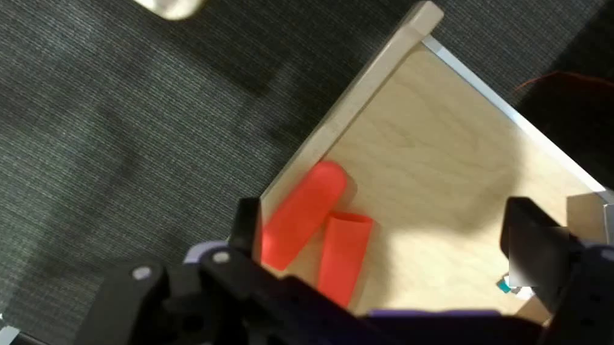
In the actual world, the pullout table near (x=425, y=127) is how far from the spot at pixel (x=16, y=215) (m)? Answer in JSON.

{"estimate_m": 1.146}

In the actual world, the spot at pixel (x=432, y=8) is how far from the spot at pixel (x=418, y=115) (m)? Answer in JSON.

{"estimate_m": 0.091}

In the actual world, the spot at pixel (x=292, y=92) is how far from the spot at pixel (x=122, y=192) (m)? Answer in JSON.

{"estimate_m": 0.509}

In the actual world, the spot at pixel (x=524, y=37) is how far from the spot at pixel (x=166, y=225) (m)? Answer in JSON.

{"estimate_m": 1.004}

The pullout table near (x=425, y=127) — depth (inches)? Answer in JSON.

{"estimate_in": 15.9}

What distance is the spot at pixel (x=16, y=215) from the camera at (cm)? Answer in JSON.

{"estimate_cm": 114.5}

